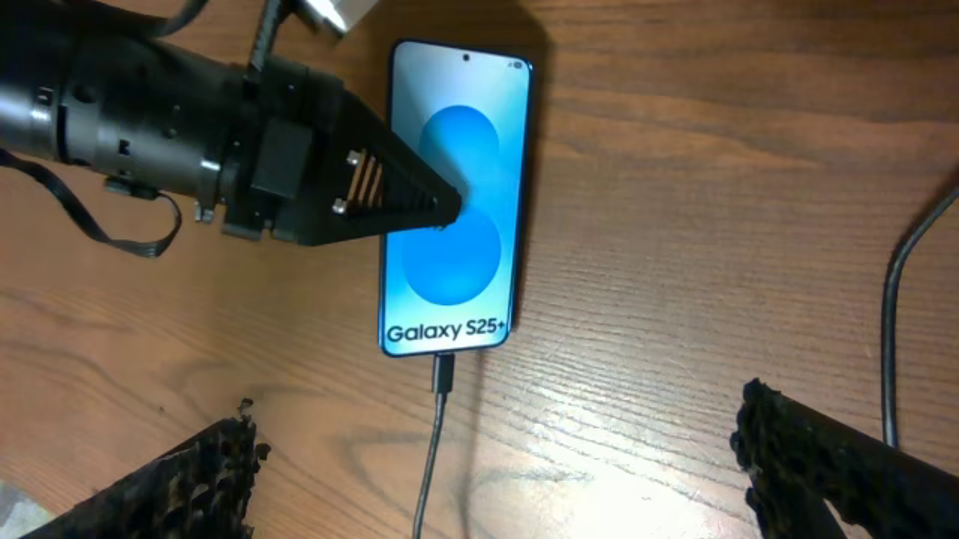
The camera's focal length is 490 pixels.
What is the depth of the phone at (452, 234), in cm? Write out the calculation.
Actual size ≈ 15.9 cm
Edge pixels: (447, 350), (462, 48)
Size in pixels = sqrt((462 - 447)^2 + (350 - 48)^2) = 302 px
Distance from the camera = focal length * actual size / size in pixels = 490 * 15.9 / 302 = 25.8 cm
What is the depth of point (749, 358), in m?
0.235
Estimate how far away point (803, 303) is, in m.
0.223
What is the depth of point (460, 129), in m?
0.250
